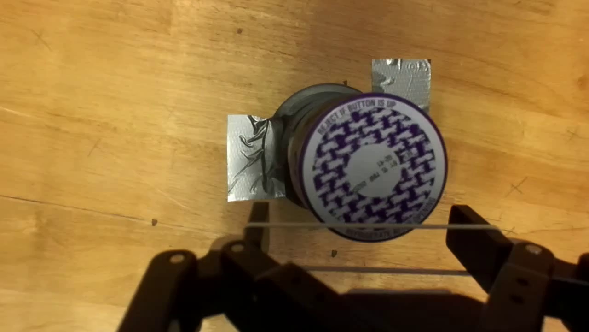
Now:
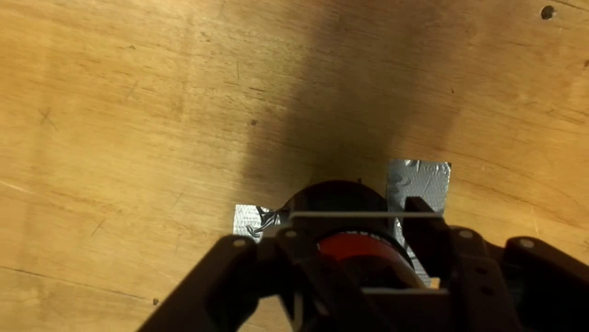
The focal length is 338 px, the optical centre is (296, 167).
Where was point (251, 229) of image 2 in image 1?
[245, 139]
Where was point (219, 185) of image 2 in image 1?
[211, 96]
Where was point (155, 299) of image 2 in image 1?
[154, 220]
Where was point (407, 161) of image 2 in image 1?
[389, 60]
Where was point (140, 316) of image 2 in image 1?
[139, 239]
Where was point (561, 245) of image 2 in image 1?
[544, 135]
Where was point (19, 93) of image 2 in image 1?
[13, 15]
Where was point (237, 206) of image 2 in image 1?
[229, 117]
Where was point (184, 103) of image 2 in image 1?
[172, 16]
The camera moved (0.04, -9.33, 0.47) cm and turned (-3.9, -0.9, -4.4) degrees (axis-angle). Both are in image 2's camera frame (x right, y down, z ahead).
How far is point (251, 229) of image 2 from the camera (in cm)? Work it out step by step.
In image 1: (245, 139)
Lens distortion: small
With the camera's turn undone = (245, 139) rotated by (3.9, 0.9, 4.4) degrees = (253, 112)
Shift in y = 112 - 229 = -117 px
Pixels from centre = 112 - 167 = -55 px
Depth = (focal length * move down - pixels from centre * move ahead) / shift = (338 * (-9.33) - (-55) * 0.47) / (-117) = (-3153.54 - (-25.85)) / (-117) = -3127.69 / (-117) = 26.7 cm
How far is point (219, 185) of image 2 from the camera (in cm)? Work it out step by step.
In image 1: (211, 96)
Lens distortion: small
With the camera's turn undone = (211, 96) rotated by (3.9, 0.9, 4.4) degrees = (222, 66)
Shift in y = 66 - 185 = -119 px
Pixels from centre = 66 - 167 = -101 px
Depth = (focal length * move down - pixels from centre * move ahead) / shift = (338 * (-9.33) - (-101) * 0.47) / (-119) = (-3153.54 - (-47.47)) / (-119) = -3106.07 / (-119) = 26.1 cm
